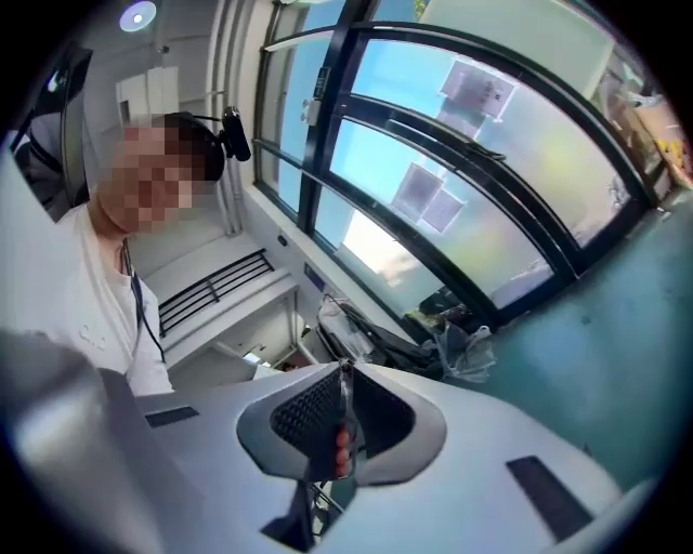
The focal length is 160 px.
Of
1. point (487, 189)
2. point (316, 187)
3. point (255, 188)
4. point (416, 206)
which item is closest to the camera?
point (487, 189)

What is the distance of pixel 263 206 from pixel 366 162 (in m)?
1.873

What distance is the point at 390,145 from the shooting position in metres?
1.016

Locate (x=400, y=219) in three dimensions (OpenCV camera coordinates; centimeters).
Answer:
(43.6, -52.9, 126.7)

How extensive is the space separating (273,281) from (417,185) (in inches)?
97.41

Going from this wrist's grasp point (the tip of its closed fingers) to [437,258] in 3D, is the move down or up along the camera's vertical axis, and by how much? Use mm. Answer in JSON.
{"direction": "up", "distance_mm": 250}

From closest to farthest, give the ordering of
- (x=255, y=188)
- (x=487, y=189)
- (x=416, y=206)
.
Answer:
(x=487, y=189) → (x=416, y=206) → (x=255, y=188)

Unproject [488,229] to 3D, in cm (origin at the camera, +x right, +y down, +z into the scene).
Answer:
(93.2, -35.0, 85.2)

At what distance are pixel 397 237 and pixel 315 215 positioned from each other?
123.8cm

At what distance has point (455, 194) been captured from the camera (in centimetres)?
90.4

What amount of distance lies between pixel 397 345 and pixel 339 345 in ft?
2.031

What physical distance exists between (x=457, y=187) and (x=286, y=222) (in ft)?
6.973

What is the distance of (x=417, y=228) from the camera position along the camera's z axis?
47.88 inches

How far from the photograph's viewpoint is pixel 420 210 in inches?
44.52

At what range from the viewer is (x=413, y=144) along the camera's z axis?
90.8 centimetres

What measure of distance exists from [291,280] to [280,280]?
187 mm

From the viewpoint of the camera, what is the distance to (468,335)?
3.598ft

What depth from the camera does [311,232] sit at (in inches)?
86.70

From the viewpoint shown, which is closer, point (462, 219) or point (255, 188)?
point (462, 219)

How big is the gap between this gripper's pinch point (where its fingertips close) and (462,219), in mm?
1261

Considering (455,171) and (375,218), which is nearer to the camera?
(455,171)

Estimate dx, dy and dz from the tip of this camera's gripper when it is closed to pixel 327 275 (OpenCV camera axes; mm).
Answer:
(-226, -141, 1799)

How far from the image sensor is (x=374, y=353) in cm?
155.5

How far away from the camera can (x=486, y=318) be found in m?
1.012

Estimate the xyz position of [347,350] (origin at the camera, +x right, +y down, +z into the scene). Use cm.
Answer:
(-0.4, 70.4, 164.2)

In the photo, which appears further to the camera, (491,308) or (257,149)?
(257,149)

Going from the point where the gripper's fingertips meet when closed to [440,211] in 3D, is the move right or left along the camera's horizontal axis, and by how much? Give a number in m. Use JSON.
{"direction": "right", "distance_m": 0.675}
